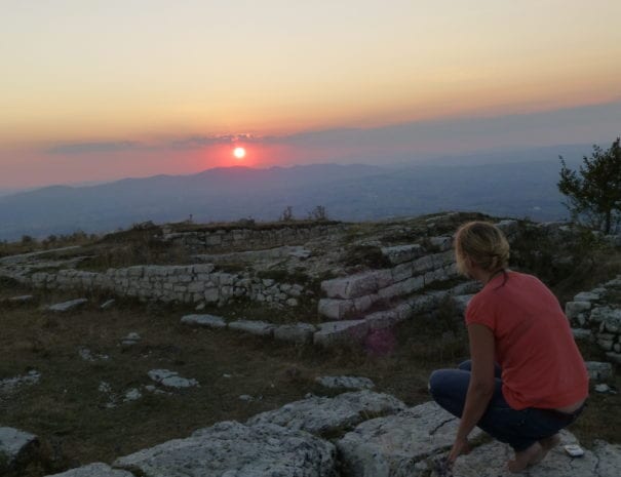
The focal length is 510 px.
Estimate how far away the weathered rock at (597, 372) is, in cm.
665.6
